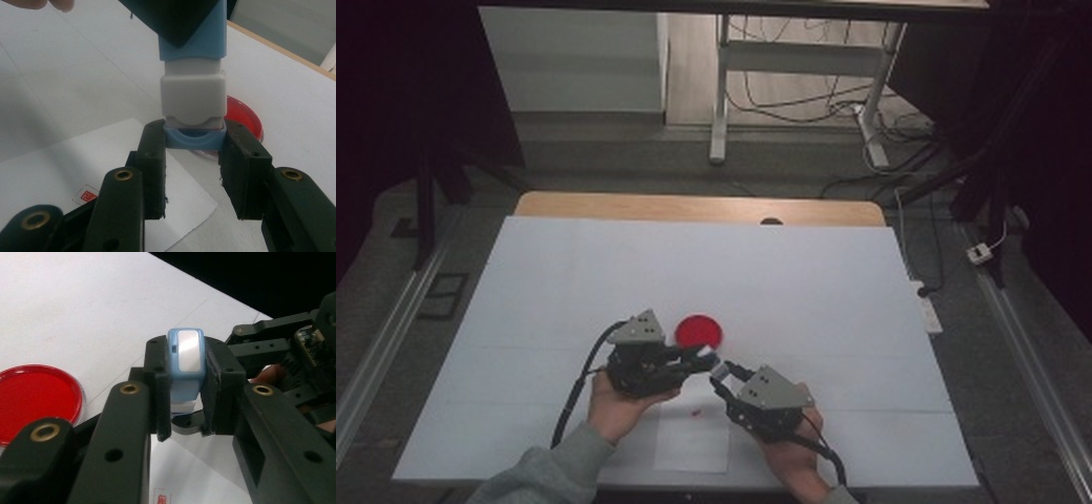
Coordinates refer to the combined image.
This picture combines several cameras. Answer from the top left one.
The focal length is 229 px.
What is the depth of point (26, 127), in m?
0.17
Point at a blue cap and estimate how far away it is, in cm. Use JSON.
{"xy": [194, 139], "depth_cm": 8.7}
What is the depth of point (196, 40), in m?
0.08
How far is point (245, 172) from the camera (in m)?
0.07
